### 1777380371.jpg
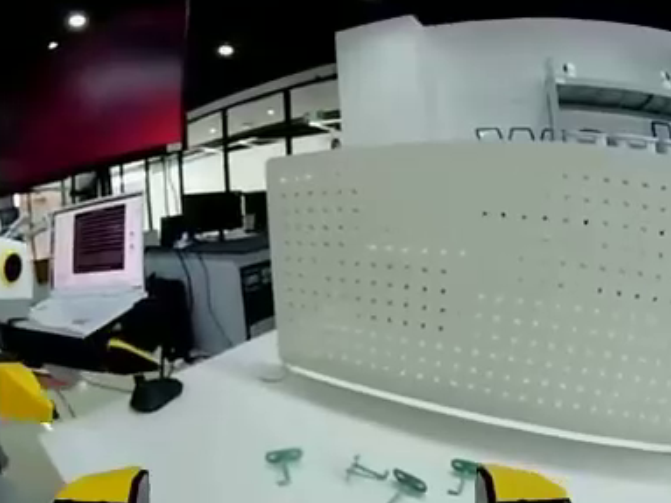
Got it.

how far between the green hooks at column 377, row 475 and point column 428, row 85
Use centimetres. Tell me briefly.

It comes to 285.3 cm.

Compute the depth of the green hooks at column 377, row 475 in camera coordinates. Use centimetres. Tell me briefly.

Maybe 35.8 cm.

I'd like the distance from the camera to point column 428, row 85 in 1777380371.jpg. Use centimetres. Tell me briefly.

That's 264.3 cm.

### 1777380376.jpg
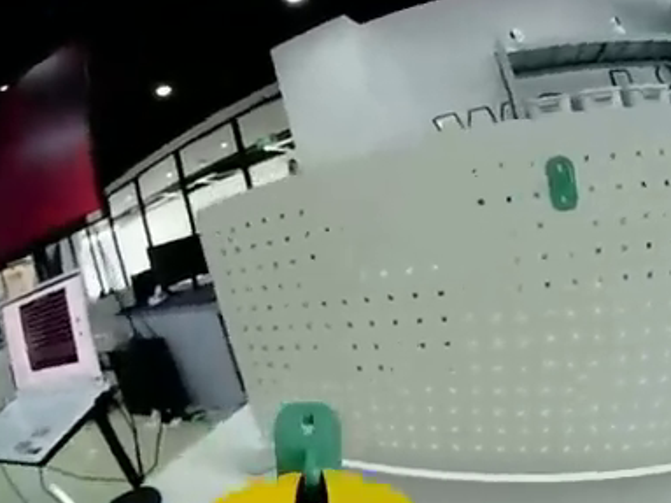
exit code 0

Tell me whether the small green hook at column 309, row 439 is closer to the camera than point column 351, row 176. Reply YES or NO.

YES

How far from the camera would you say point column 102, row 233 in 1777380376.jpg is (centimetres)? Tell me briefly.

The depth is 515.8 cm.

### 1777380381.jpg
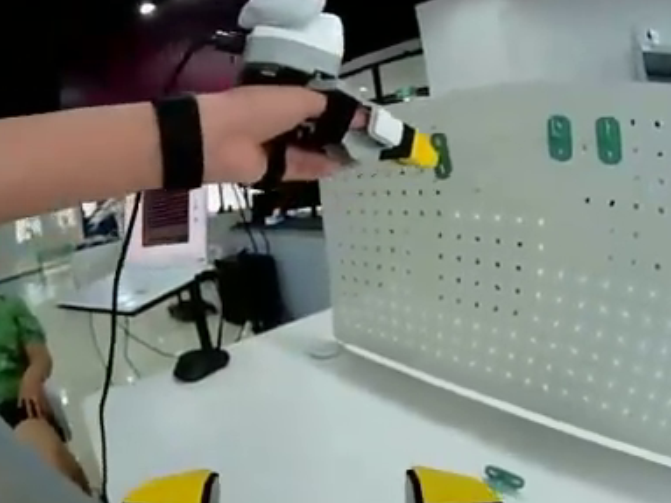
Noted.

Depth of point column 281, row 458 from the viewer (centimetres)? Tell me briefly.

It's about 34.9 cm away.

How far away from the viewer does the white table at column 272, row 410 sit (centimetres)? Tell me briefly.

Roughly 44.1 cm.

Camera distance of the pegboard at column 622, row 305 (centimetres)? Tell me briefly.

It's 27.7 cm away.

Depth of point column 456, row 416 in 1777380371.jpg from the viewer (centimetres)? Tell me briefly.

46.9 cm or so.

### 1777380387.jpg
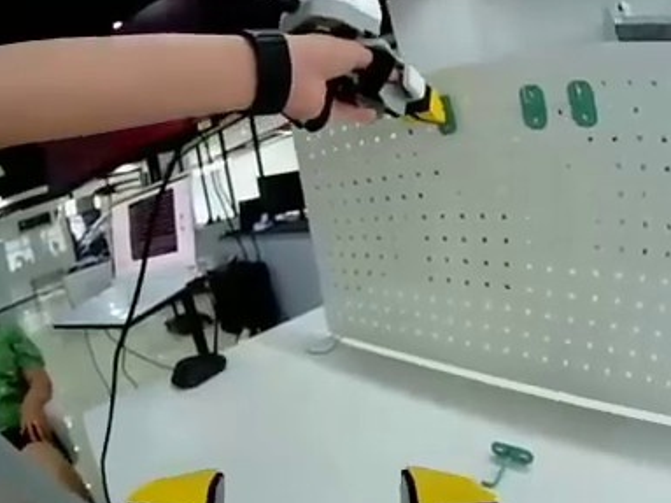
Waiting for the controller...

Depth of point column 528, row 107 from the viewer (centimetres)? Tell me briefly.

Maybe 31.0 cm.

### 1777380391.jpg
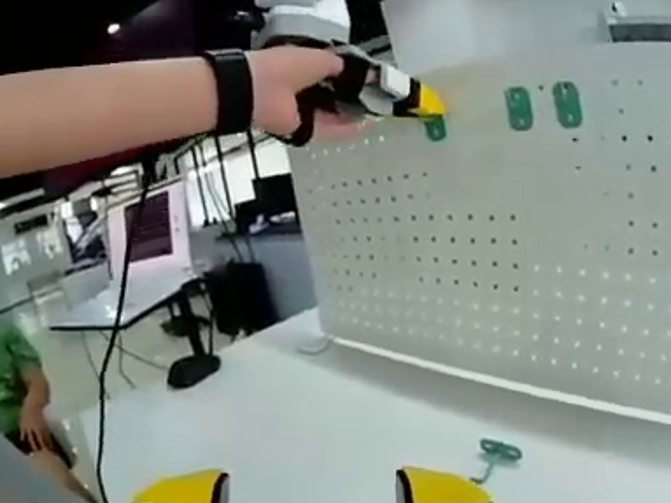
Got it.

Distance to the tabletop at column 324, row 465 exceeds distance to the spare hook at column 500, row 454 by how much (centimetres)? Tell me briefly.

About 4.5 cm.

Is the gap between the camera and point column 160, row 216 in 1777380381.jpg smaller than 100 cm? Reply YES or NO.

YES

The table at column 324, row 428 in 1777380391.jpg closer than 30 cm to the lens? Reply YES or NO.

NO

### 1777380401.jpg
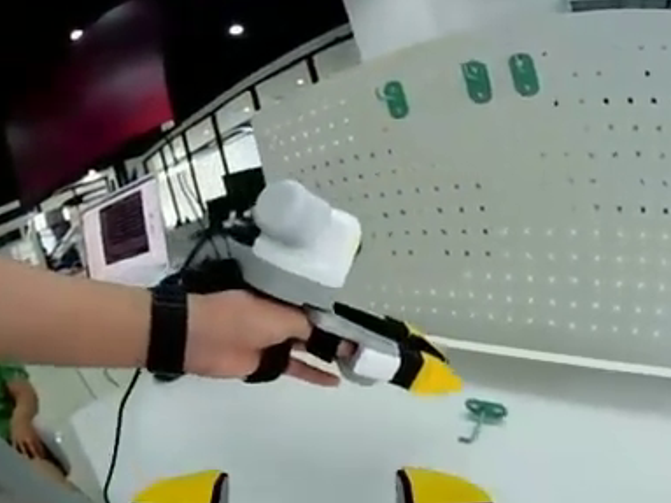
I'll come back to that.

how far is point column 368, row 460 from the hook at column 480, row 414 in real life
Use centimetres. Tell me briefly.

They're about 11.7 cm apart.

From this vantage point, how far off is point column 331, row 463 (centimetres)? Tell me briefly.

That's 30.0 cm.

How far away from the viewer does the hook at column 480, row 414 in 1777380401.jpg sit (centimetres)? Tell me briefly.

Maybe 31.2 cm.

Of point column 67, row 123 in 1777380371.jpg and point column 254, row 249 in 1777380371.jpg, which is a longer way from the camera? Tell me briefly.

The farther one is point column 254, row 249 in 1777380371.jpg.

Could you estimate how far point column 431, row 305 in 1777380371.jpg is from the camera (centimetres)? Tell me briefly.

Close to 48.0 cm.

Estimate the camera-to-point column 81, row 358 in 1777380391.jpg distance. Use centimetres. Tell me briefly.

I'd estimate 288.4 cm.

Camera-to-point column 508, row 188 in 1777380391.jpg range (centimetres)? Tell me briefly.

34.9 cm or so.

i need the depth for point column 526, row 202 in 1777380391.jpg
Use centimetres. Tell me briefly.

Roughly 33.9 cm.

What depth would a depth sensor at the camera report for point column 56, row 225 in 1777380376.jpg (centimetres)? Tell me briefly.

Around 49.4 cm.

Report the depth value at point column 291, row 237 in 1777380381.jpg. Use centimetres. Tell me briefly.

Close to 250.1 cm.

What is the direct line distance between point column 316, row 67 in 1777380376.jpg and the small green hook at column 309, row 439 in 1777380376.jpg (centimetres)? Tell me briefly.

That's roughly 295.3 cm.

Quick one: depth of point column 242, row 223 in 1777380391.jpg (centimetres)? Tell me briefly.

It's about 296.6 cm away.

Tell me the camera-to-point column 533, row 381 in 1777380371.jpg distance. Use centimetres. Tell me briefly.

Roughly 41.1 cm from the viewpoint.

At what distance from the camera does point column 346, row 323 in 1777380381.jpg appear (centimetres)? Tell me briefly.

Roughly 59.9 cm from the viewpoint.

